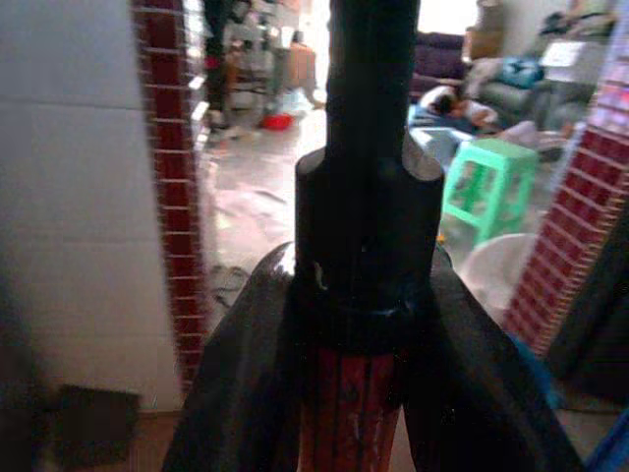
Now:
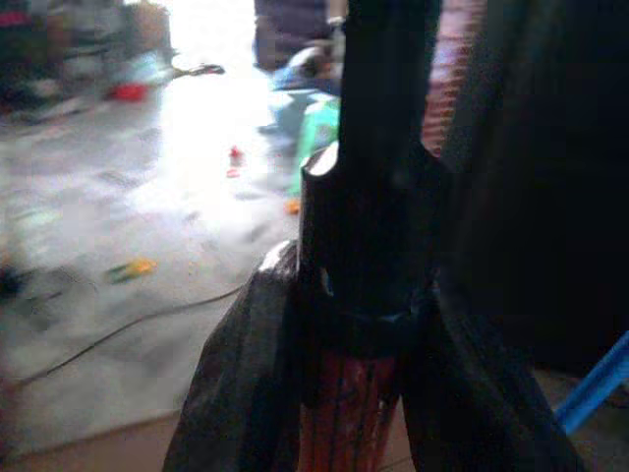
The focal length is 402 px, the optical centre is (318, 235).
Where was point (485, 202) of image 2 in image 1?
out of view
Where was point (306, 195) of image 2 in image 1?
on the gripper
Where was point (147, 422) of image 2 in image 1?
hidden
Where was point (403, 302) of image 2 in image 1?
on the gripper
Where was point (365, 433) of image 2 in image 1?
on the gripper
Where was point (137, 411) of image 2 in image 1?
hidden
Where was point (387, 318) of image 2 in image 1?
on the gripper
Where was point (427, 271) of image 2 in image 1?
on the gripper
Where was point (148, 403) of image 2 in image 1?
hidden
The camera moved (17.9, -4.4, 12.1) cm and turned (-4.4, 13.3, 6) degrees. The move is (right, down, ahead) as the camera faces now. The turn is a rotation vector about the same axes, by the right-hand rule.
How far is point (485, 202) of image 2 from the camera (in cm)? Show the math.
Same point in image 1: out of view, so can't triangulate
Depth ≈ 88.5 cm
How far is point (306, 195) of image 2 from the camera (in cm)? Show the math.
Same point in image 1: it moves with the camera, so can't triangulate
Depth ≈ 6.4 cm
